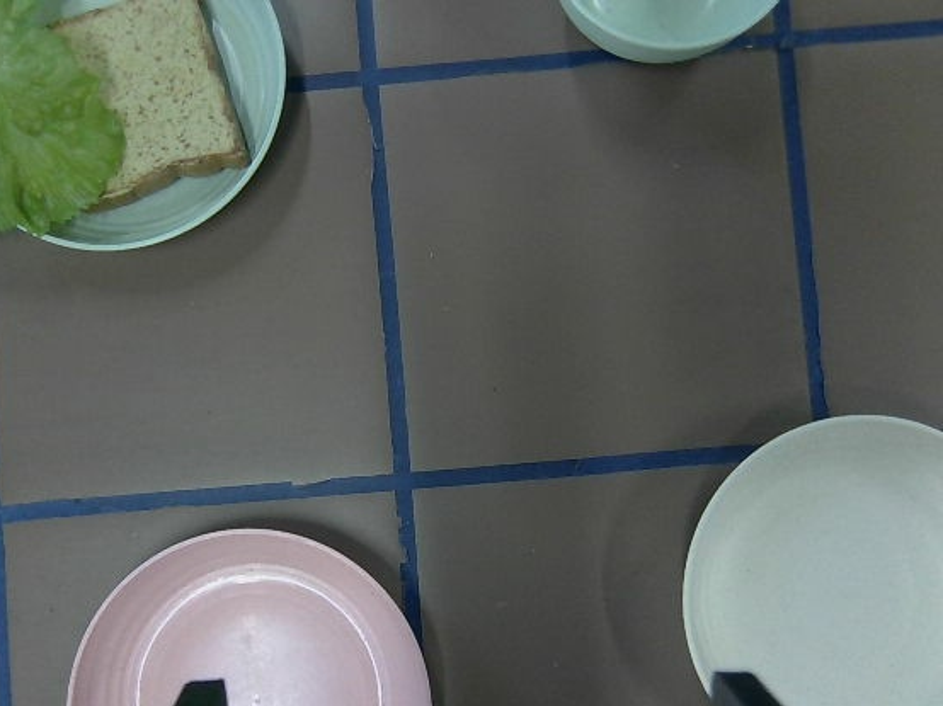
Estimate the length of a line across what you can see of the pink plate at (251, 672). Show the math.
Real size ≈ 19.9 cm
Opposite edges: (72, 672), (426, 672)
Apparent size = 426 − 72 = 354 px
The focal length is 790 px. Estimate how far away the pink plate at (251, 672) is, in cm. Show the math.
Distance from the camera = focal length × real size ÷ apparent size = 790 × 19.9 ÷ 354 = 44.4 cm
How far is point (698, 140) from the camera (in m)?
0.47
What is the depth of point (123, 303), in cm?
47.1
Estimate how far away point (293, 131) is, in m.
0.47
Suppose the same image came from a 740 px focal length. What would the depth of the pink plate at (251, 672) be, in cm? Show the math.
Distance from the camera = focal length × real size ÷ apparent size = 740 × 19.9 ÷ 354 = 41.6 cm
